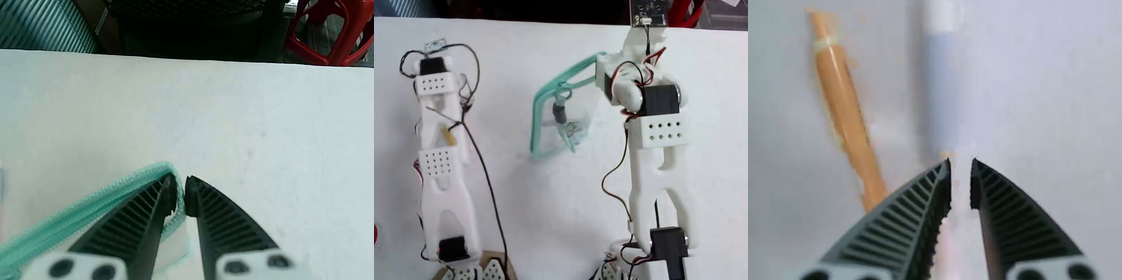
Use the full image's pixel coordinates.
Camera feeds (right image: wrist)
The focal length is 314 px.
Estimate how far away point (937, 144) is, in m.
0.15
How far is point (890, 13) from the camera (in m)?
0.13
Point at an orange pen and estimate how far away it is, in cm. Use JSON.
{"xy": [846, 120], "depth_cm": 14.3}
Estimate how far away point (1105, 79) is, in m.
0.14
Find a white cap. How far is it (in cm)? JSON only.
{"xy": [941, 12], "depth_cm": 13.3}
